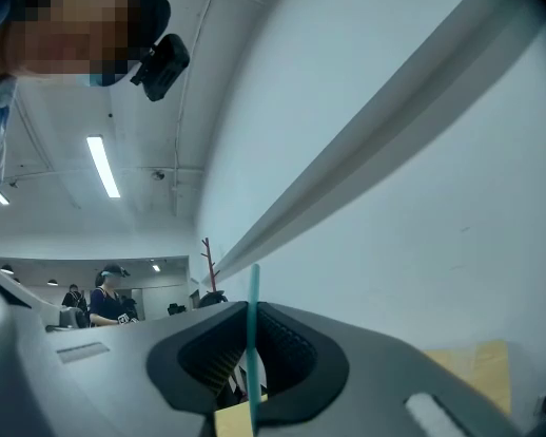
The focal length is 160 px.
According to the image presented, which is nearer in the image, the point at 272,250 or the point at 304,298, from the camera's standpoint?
the point at 304,298

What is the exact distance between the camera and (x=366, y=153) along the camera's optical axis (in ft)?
1.795

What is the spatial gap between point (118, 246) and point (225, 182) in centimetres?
313.8

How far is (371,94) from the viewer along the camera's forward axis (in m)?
0.358

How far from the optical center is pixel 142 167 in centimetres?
201.7

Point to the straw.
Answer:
[251,347]

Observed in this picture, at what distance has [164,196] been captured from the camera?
2.848 m

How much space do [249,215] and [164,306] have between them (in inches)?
299.38

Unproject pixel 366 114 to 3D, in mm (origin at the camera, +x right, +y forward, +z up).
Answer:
(294, 416, 317)

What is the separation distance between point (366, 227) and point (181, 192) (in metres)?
3.038

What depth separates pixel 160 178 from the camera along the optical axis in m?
1.996

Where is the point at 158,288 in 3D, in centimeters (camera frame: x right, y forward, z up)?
(-514.1, 574.5, -321.3)

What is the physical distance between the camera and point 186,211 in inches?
129.24

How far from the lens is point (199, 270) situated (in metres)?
2.980

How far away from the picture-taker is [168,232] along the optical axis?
3114 millimetres

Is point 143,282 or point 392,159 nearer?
point 392,159

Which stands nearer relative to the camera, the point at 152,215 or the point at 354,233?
the point at 354,233

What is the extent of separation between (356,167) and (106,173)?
276.7 centimetres
